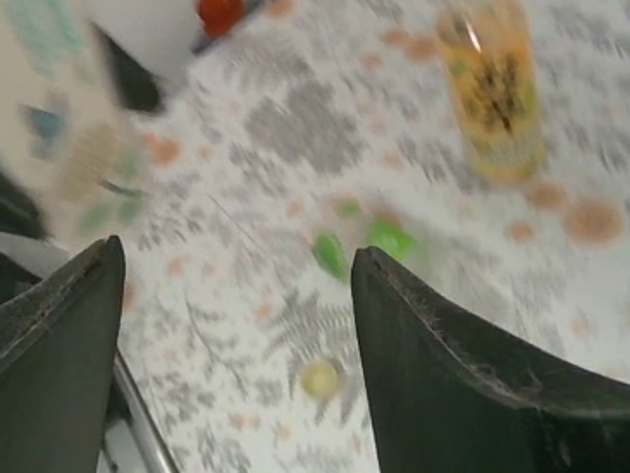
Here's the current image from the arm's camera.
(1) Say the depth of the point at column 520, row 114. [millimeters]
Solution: 512
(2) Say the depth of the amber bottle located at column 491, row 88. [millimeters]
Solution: 483
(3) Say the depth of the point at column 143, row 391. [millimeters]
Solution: 609
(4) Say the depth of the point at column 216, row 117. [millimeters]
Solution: 763
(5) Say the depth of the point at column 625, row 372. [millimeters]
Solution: 490
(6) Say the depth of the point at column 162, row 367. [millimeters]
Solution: 614
